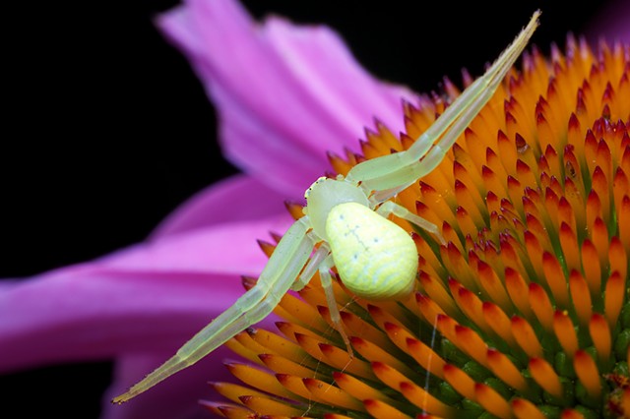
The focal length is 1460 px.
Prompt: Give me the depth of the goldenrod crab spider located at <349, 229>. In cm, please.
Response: 5.9

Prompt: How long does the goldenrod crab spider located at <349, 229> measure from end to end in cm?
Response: 2.5

